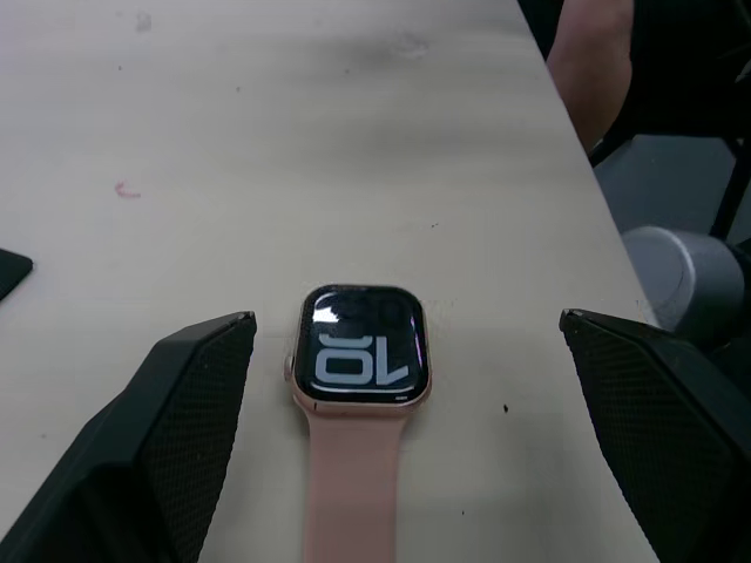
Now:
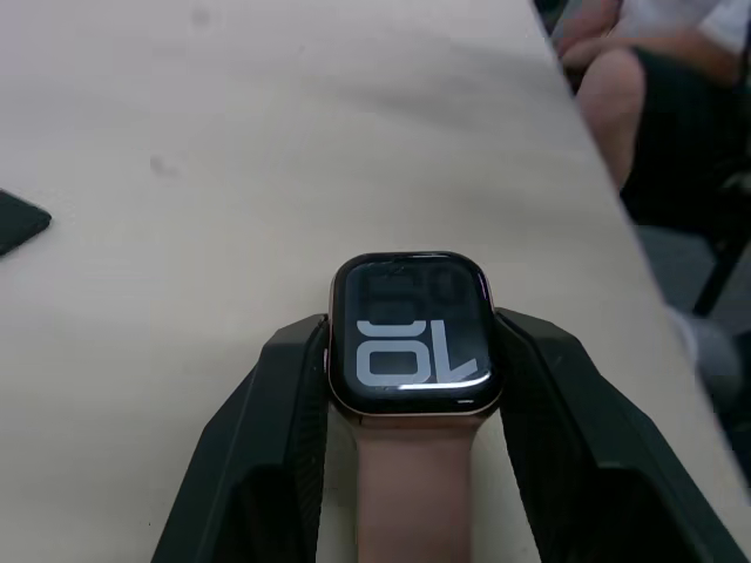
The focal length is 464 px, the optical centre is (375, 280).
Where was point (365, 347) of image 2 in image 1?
[323, 354]
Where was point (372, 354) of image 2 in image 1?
[328, 359]
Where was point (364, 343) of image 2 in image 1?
[323, 350]
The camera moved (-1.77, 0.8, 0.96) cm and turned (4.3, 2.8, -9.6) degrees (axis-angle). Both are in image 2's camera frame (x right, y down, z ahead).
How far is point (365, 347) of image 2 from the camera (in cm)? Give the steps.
In image 1: (323, 354)
Lens distortion: small
With the camera's turn undone = (323, 354) rotated by (-4.3, -2.8, 9.6) degrees = (284, 379)
Disparity in x = 284 - 365 = -81 px
Pixels from centre = 284 - 375 = -91 px
Depth = (focal length * move right - pixels from centre * move ahead) / disparity = (464 * (-1.77) - (-91) * 0.96) / (-81) = (-821.28 - (-87.36)) / (-81) = -733.92 / (-81) = 9.1 cm
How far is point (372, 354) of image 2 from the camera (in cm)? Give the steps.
In image 1: (328, 359)
Lens distortion: small
With the camera's turn undone = (328, 359) rotated by (-4.3, -2.8, 9.6) degrees = (288, 385)
Disparity in x = 288 - 372 = -84 px
Pixels from centre = 288 - 375 = -87 px
Depth = (focal length * move right - pixels from centre * move ahead) / disparity = (464 * (-1.77) - (-87) * 0.96) / (-84) = (-821.28 - (-83.52)) / (-84) = -737.76 / (-84) = 8.8 cm
